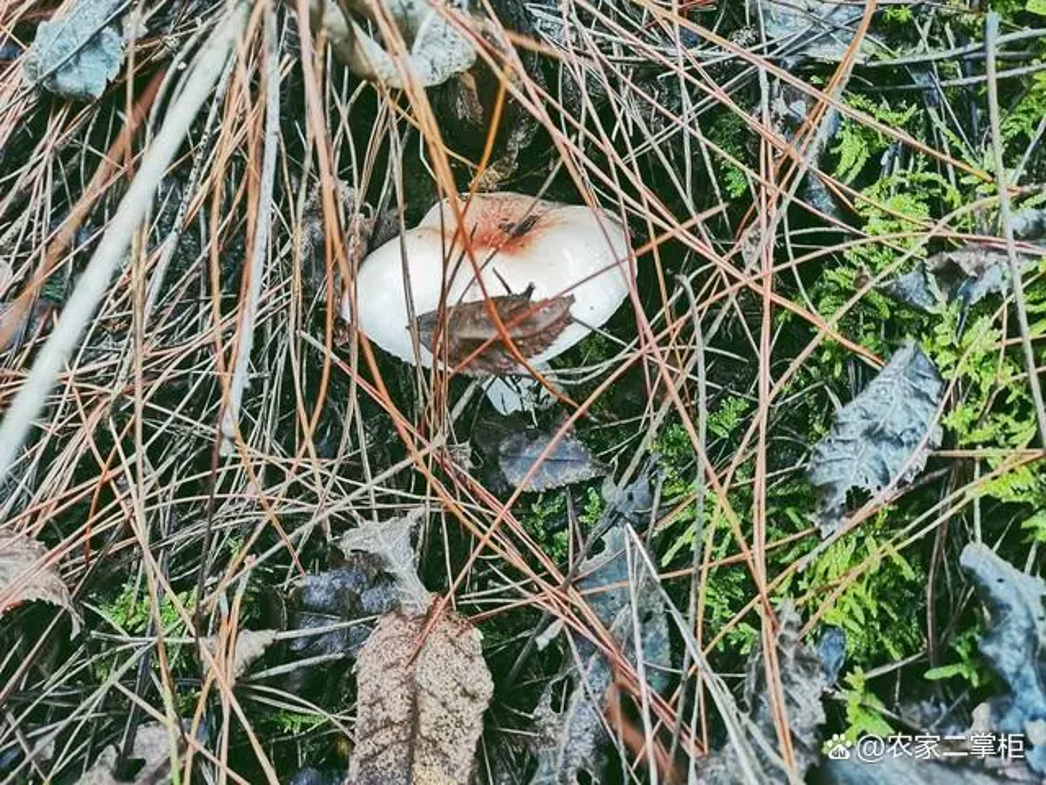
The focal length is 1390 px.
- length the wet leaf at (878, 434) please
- 49 mm
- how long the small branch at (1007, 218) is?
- 115 mm
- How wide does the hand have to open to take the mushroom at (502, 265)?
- 77 mm
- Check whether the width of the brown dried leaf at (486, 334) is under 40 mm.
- Yes
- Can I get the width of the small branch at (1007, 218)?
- 3 mm
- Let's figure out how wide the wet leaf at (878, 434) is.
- 25 mm
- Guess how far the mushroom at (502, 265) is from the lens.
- 373 mm
